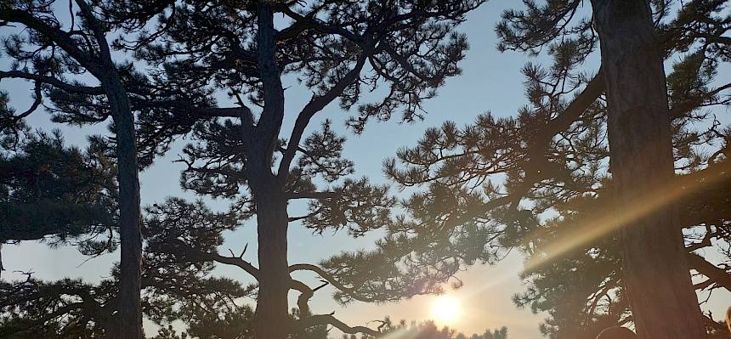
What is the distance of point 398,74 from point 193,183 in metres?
4.19

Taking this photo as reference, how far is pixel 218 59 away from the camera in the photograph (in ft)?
27.8

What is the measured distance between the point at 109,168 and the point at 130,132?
2.50 meters

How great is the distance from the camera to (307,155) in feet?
31.3

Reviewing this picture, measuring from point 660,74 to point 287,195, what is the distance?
5.90 m

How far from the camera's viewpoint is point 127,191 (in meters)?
7.11

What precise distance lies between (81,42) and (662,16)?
7.67 m

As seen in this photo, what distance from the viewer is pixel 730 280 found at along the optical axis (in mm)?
5770

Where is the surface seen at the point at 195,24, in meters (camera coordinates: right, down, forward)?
(-2.45, -2.09, 7.85)

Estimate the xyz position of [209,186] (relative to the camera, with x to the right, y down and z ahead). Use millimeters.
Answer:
(-2824, 308, 9883)

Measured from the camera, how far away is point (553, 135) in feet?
17.5

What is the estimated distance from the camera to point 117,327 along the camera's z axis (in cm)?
648

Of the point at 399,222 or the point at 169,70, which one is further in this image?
the point at 169,70

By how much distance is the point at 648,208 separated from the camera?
9.59 ft

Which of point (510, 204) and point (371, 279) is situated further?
point (371, 279)

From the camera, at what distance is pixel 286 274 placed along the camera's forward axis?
7.76m

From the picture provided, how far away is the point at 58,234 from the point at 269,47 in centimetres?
528

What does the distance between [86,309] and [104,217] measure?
165 cm

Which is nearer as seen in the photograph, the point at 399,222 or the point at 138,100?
the point at 399,222

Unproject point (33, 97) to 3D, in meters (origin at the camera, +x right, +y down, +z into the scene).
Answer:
(-4.76, -1.04, 7.83)

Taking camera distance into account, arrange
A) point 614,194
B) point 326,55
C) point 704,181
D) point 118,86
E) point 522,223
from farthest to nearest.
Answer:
point 326,55
point 118,86
point 522,223
point 704,181
point 614,194

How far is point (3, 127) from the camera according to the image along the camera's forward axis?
7984 mm

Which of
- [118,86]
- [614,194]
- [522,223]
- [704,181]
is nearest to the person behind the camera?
[614,194]
